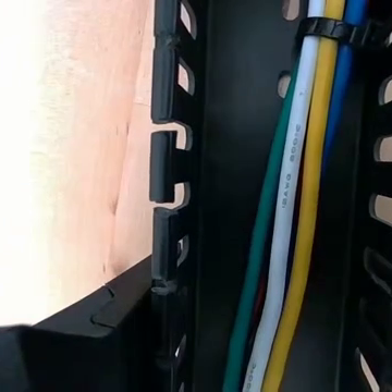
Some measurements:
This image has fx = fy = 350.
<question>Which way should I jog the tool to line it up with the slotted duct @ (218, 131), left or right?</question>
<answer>left</answer>
